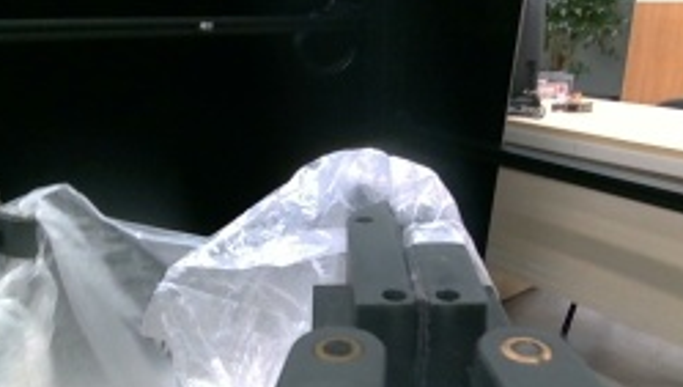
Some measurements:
In camera coordinates, point (462, 380) has a depth of 0.08 metres.
Point (357, 48) has a depth from the camera of 1.72 metres.
The nearer to the camera, of point (421, 141) and point (544, 89), is point (421, 141).
Point (676, 190) appears at a camera distance of 1.10 metres.
The z-distance from the camera to point (26, 72) is 1.26 metres.
The camera is separated from point (267, 97) by 1.62 metres.
The vector from point (544, 89) to point (357, 48) has a length of 0.87 metres.
